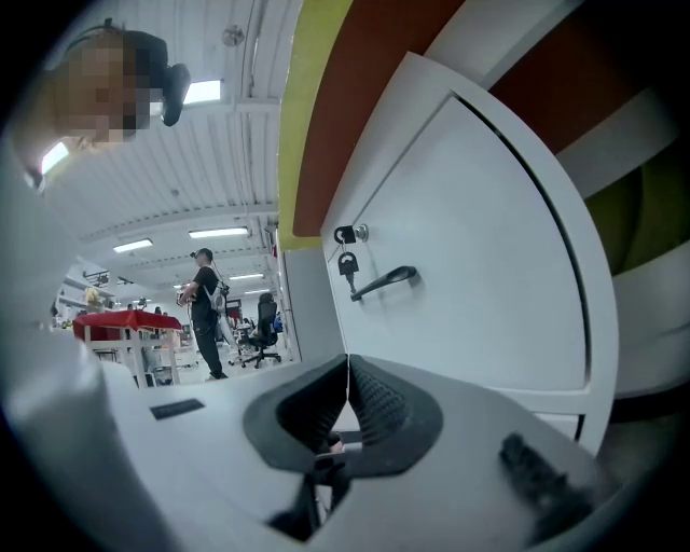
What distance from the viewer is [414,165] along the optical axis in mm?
104

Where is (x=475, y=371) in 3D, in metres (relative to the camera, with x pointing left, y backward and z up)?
(-0.080, -0.078, -0.060)

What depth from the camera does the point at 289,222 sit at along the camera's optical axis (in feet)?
0.977

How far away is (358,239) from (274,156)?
9.030ft

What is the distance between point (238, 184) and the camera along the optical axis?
7.332 ft

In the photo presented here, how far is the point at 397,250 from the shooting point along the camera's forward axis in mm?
139

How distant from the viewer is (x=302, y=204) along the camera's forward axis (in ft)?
0.841

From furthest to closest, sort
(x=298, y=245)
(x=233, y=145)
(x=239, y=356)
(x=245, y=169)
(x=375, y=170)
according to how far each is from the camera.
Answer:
(x=239, y=356) → (x=245, y=169) → (x=233, y=145) → (x=298, y=245) → (x=375, y=170)

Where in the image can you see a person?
(205, 306)

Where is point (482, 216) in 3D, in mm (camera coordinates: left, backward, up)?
(-71, -70, 32)

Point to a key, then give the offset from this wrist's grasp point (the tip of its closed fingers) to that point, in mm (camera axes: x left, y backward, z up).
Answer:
(346, 263), offset (-5, -65, 66)

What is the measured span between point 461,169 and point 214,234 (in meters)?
3.782

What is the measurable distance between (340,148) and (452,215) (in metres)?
0.163

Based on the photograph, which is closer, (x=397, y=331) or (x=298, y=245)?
(x=397, y=331)

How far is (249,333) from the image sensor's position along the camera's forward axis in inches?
96.03

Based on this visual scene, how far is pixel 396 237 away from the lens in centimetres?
13.8

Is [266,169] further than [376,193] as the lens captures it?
Yes

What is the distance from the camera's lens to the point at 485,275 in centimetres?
7.3

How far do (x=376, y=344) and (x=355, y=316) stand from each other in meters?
0.060
